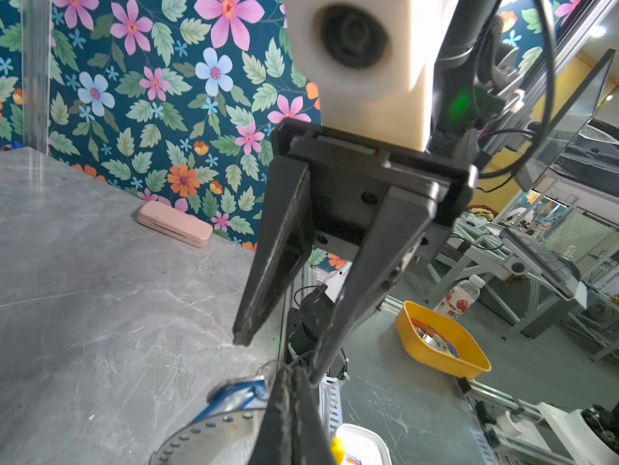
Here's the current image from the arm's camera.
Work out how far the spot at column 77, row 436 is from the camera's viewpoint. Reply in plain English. From the look of it, the spot at column 77, row 436 is 276 mm from the camera.
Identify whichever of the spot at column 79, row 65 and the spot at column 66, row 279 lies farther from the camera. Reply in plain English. Comparing the spot at column 79, row 65 with the spot at column 66, row 279, the object at greater depth is the spot at column 79, row 65.
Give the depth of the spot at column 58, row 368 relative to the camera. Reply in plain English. From the look of it, the spot at column 58, row 368 is 312 mm from the camera.
